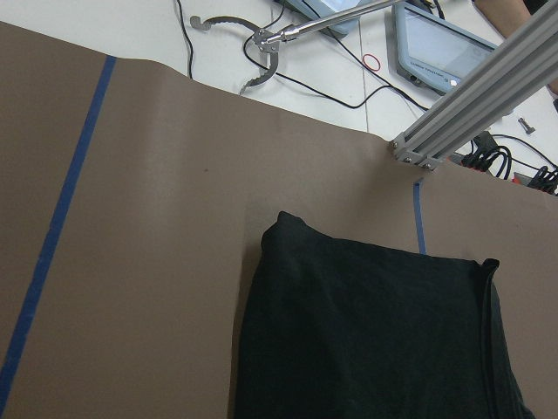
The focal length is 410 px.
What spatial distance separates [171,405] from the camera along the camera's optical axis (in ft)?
1.067

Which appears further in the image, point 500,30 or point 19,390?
point 500,30

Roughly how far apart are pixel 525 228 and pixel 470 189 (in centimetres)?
10.5

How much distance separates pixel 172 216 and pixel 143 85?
157mm

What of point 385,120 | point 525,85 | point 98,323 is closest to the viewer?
point 98,323

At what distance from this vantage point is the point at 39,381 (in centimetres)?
29.8

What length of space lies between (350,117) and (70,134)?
47.0 cm

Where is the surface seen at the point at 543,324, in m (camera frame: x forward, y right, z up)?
(0.531, 0.347, -0.148)

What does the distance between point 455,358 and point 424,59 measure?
62.7 cm

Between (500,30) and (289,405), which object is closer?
(289,405)

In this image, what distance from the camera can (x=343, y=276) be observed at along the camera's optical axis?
0.438 metres

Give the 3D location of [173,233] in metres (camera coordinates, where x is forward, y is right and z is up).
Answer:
(0.386, -0.101, -0.021)

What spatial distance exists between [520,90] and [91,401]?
0.497 m

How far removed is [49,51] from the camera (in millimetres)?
416

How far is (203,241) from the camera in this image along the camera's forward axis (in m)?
0.396

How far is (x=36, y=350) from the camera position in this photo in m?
0.305

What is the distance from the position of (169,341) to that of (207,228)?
11.3 cm

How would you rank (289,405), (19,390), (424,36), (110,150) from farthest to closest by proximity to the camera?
(424,36), (110,150), (289,405), (19,390)

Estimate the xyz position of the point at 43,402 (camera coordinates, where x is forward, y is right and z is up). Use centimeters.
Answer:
(29.3, -17.2, -13.9)

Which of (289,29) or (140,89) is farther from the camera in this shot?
(289,29)

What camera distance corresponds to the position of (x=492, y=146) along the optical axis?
31.45 inches

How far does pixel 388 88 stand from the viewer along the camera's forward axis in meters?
0.789

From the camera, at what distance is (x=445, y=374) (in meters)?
0.433
